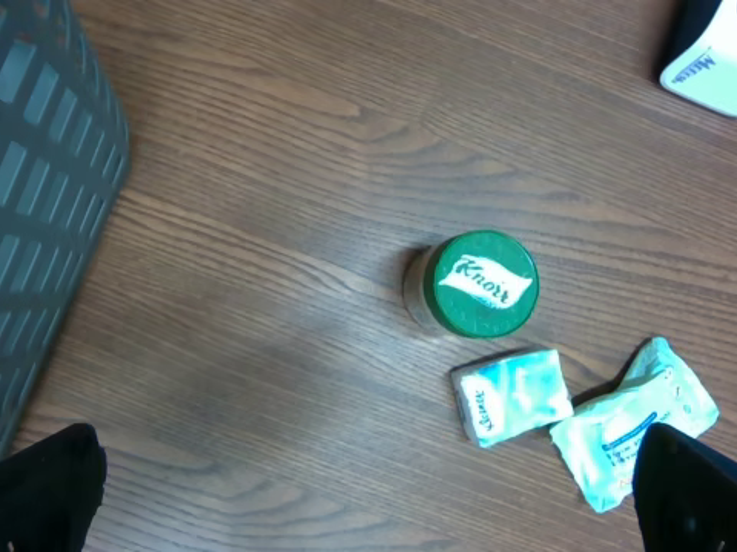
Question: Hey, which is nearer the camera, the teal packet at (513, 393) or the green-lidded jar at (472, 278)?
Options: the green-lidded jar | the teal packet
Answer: the green-lidded jar

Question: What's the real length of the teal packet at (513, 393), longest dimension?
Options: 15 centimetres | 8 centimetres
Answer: 8 centimetres

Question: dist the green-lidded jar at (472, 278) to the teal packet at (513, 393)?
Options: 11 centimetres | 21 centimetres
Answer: 11 centimetres

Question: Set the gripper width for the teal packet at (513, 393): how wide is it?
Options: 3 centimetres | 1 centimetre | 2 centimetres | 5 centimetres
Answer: 5 centimetres

